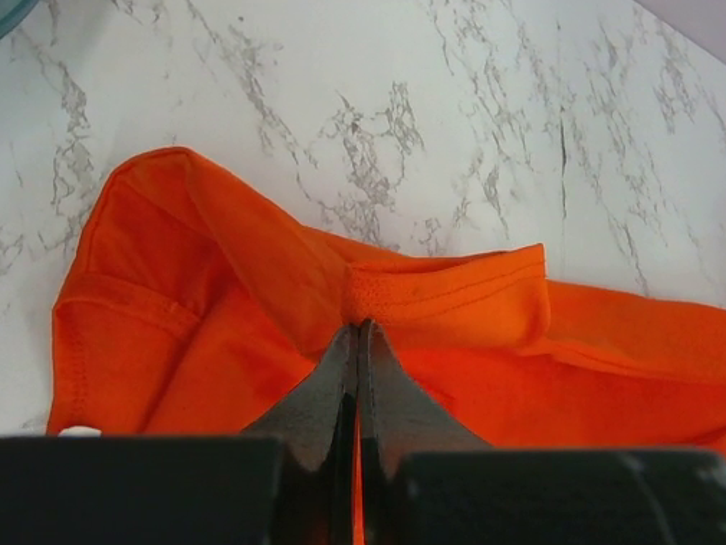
Need the camera-distance difference: the spot at pixel (289, 265) minus the spot at pixel (58, 501). Use mm. Answer in JSON.
Answer: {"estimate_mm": 186}
Distance of the spot at pixel (194, 76) from the lens? Use mm. Answer in JSON.
Answer: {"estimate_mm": 302}
Answer this for the image: the spot at pixel (339, 341) closer to the camera than the spot at pixel (549, 417)? Answer in JSON.
Answer: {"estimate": true}
Between the spot at pixel (194, 76) and the spot at pixel (549, 417), what's the distance? Use mm. Answer in JSON.
Answer: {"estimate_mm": 295}
Compute the norm of the vector from the spot at pixel (339, 341) to the spot at pixel (190, 232). Use mm. Answer in JSON.
Answer: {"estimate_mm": 167}
Please tell me the depth of the spot at pixel (190, 232) as seen from the camera. Use mm. Answer in JSON.
Answer: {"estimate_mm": 274}
What is the depth value of the spot at pixel (654, 101)? Use mm. Answer in JSON.
Answer: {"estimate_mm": 533}
